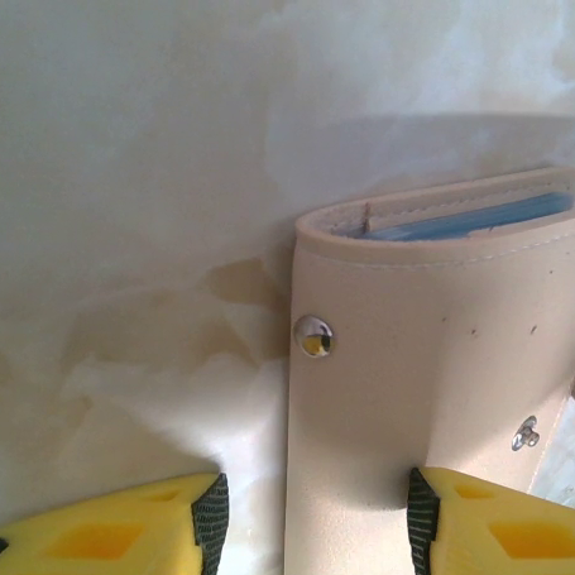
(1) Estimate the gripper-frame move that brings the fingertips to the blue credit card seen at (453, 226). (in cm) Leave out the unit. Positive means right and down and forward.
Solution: (2.6, -4.5, 2.1)
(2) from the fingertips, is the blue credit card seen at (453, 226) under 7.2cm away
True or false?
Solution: True.
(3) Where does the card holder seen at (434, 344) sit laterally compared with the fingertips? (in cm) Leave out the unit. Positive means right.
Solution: 1.8
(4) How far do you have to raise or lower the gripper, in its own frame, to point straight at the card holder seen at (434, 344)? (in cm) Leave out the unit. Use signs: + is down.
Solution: -3.4
